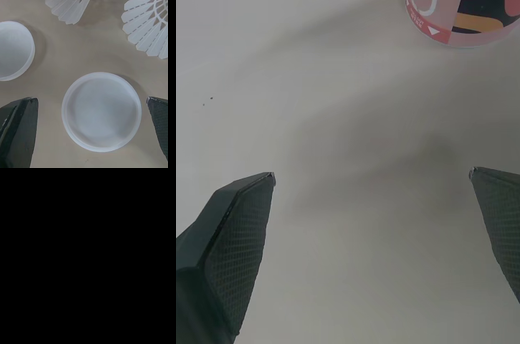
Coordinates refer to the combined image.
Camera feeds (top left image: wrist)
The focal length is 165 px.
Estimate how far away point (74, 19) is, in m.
0.173
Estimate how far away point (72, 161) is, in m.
0.133
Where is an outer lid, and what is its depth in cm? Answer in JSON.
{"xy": [101, 111], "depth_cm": 13.8}
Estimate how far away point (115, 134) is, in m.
0.131
